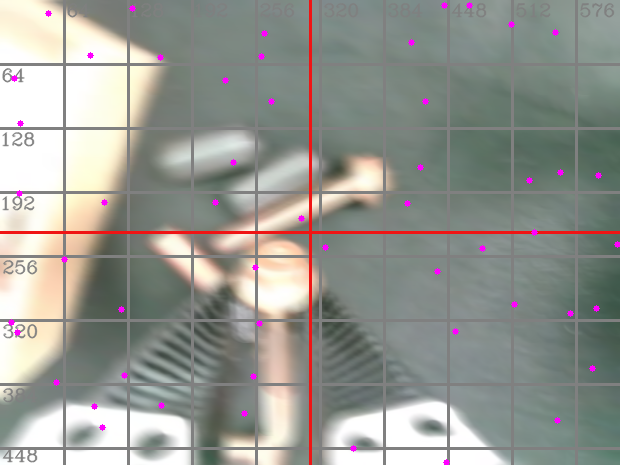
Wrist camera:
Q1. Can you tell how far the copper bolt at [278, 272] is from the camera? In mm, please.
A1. roughly 116 millimeters

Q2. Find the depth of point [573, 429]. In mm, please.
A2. roughly 193 millimeters

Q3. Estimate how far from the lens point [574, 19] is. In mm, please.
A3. roughly 155 millimeters

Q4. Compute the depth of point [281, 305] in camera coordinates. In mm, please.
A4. roughly 118 millimeters

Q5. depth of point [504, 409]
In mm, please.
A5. roughly 197 millimeters

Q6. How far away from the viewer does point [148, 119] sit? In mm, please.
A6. roughly 194 millimeters

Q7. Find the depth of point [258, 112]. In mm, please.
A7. roughly 184 millimeters

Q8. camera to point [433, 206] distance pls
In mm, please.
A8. roughly 180 millimeters

